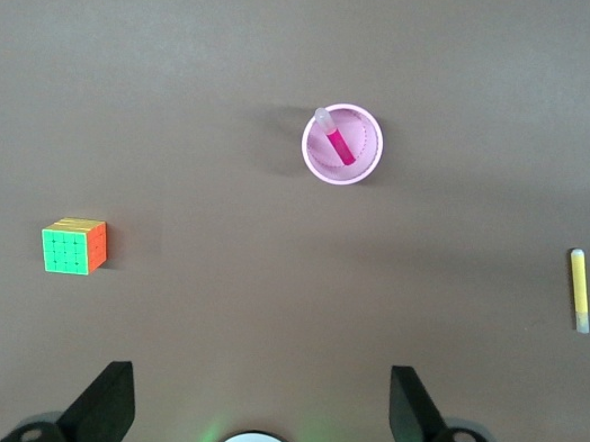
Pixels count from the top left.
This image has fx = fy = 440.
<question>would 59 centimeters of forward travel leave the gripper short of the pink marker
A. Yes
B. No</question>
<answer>B</answer>
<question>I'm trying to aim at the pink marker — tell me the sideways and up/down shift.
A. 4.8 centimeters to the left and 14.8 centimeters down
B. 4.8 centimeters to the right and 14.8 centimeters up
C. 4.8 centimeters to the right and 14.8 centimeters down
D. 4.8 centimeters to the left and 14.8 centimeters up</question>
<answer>B</answer>
